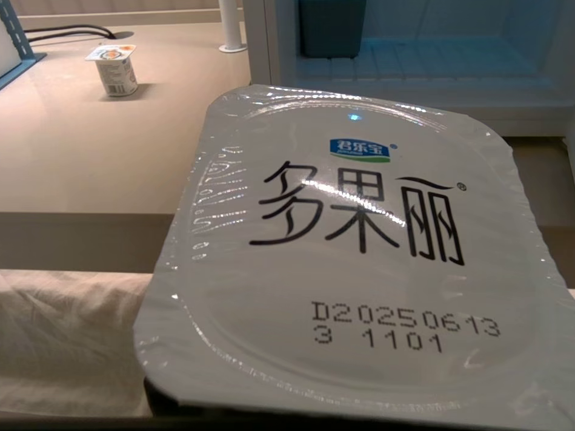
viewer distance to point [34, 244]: 43.7 cm
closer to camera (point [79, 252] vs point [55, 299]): point [79, 252]
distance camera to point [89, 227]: 41.0 cm
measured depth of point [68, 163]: 47.0 cm
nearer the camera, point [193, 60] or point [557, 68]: point [557, 68]
